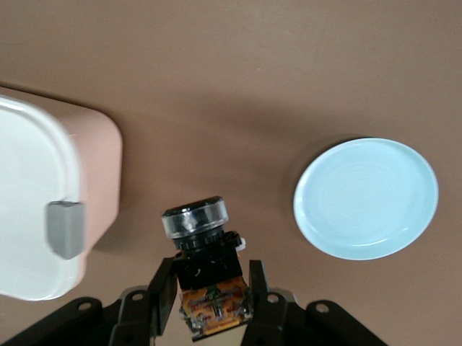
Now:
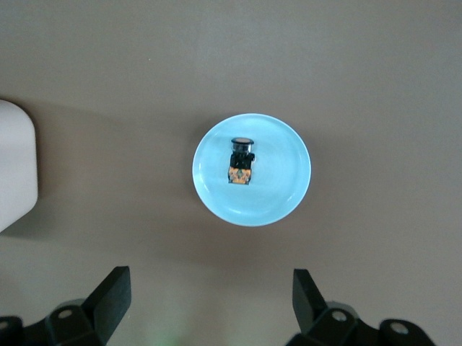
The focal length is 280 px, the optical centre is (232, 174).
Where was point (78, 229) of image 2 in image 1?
[156, 245]
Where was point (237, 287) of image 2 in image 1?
hidden
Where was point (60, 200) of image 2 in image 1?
[140, 214]
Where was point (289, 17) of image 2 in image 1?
[440, 23]
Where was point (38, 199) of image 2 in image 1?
[119, 212]
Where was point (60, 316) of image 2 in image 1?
on the gripper
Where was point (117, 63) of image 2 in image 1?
[220, 72]
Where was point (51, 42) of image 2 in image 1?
[149, 47]
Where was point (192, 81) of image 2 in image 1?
[306, 95]
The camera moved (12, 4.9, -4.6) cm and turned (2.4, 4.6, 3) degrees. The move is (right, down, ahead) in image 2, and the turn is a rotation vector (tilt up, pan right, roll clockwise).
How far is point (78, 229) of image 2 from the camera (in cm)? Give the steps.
Same point in image 1: (156, 245)
Lens distortion: small
Without the rotation = (156, 245) rotated by (-2.4, -4.6, -3) degrees = (135, 264)
Parallax in x = 135 − 78 = 57 px
Pixels from centre = 135 − 232 = -97 px
Depth = (focal length × move right − pixels from centre × move ahead) ÷ parallax = (280 × 12 − (-97) × (-4.6)) ÷ 57 = (3360 − 446.2) ÷ 57 = 2913.8 ÷ 57 = 51.1 cm
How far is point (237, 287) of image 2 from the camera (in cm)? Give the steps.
Same point in image 1: hidden, so can't triangulate
Estimated depth ≈ 53.0 cm
